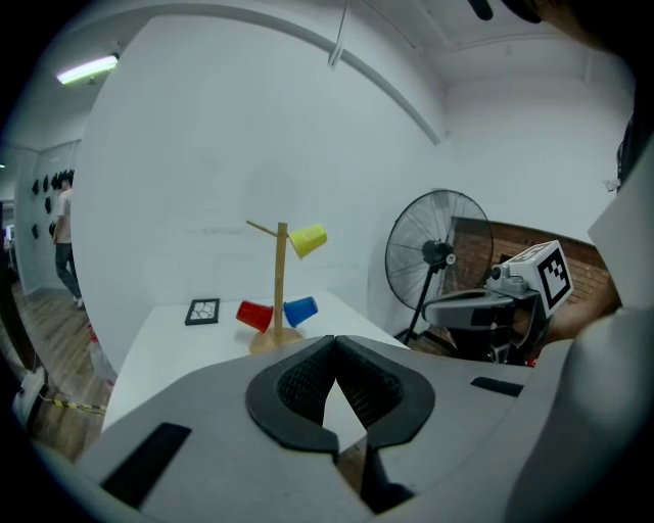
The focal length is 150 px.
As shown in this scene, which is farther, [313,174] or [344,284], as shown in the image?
[344,284]

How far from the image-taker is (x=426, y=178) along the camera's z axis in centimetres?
116.0

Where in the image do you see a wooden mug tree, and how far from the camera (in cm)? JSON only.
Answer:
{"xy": [281, 275], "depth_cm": 34.9}

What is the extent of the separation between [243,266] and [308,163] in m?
0.52

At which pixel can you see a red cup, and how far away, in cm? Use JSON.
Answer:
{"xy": [255, 315], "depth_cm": 33.3}

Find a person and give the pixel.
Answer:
(63,240)

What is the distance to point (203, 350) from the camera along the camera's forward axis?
311 millimetres

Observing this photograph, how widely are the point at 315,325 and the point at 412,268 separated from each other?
0.74 meters

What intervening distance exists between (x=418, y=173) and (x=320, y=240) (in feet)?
4.11

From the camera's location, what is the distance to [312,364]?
8.0cm

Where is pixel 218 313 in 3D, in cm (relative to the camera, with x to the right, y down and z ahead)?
(-39.8, 18.4, 46.4)

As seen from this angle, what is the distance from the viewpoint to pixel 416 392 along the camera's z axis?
0.132ft

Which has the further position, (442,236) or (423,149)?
(423,149)

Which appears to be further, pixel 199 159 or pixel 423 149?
pixel 423 149

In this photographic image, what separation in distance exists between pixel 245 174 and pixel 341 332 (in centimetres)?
67.9

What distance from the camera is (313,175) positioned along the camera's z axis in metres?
0.64

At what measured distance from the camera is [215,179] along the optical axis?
1.443ft

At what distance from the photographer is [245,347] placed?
0.37 meters

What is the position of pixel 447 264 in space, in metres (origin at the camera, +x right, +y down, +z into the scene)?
(0.706, 0.016, 0.805)

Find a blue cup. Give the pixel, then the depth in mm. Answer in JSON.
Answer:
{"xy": [301, 311], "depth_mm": 376}

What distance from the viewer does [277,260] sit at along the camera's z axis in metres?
0.34

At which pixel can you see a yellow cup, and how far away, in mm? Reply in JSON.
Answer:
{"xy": [308, 240], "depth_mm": 332}
